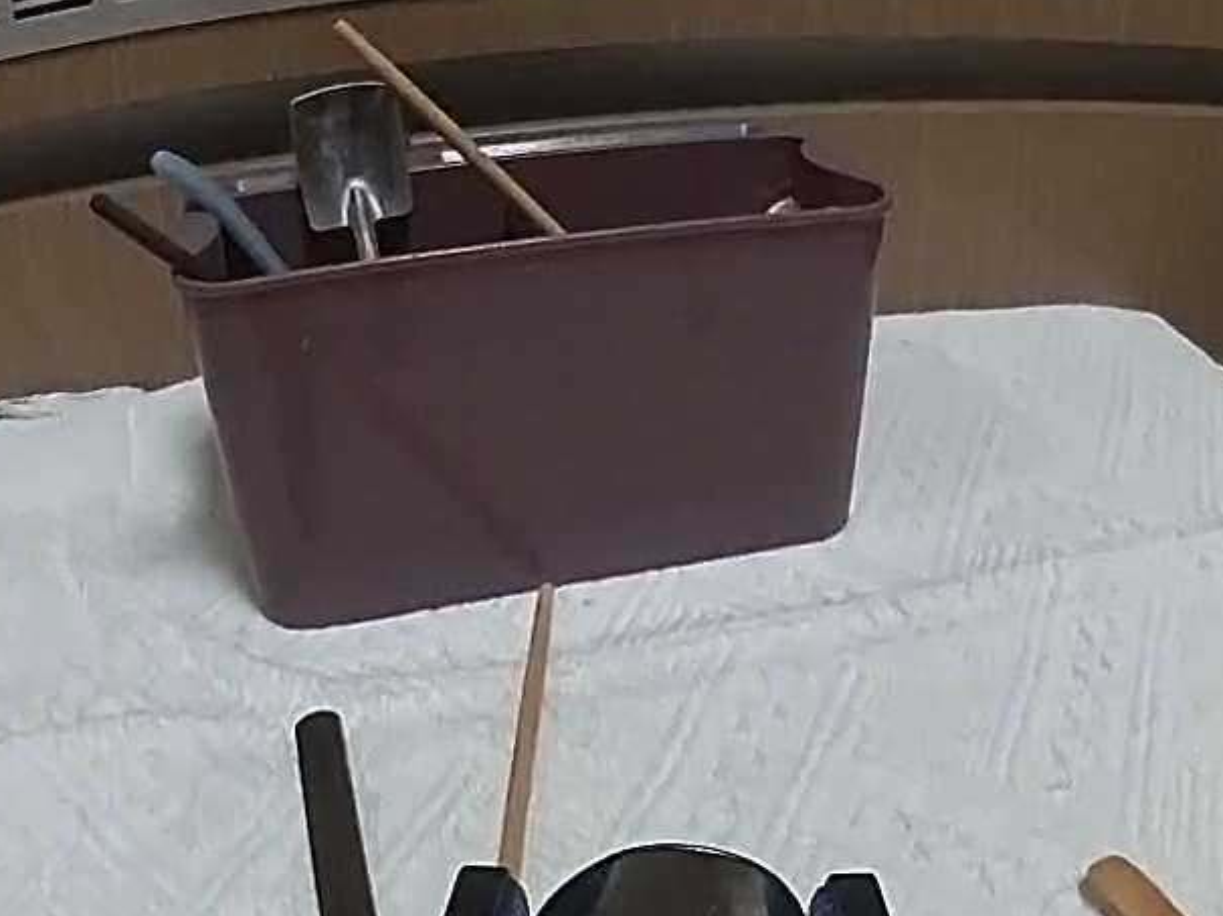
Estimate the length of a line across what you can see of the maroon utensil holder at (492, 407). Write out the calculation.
Real span ≈ 17.8 cm
Opposite edges: (212, 415), (873, 298)
Span in the image = √((873 - 212)² + (415 - 298)²) = 671 px
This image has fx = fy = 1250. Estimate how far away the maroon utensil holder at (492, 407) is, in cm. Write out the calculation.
Depth = focal length × real span / span in the image = 1250 × 17.8 / 671 = 33.2 cm
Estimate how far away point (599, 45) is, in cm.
41.7
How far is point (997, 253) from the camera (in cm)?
50.4
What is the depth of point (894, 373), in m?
0.461
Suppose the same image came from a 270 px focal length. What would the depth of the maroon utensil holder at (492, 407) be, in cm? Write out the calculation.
Depth = focal length × real span / span in the image = 270 × 17.8 / 671 = 7.2 cm
